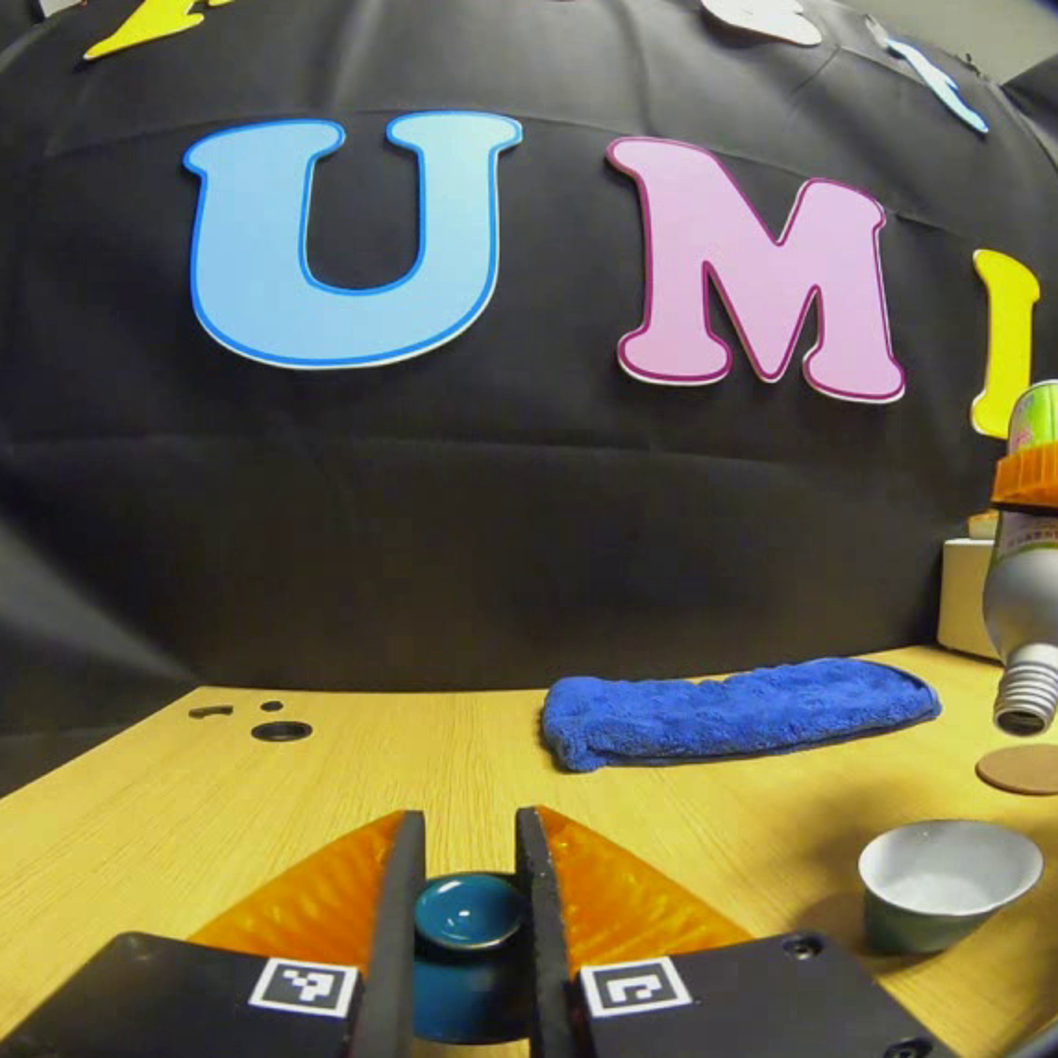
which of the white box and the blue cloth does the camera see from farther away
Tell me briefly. Looks like the white box.
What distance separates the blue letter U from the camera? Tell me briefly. 46.6 cm or so.
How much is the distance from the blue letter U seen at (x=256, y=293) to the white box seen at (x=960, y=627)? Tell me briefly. Around 93.7 cm, point to point.
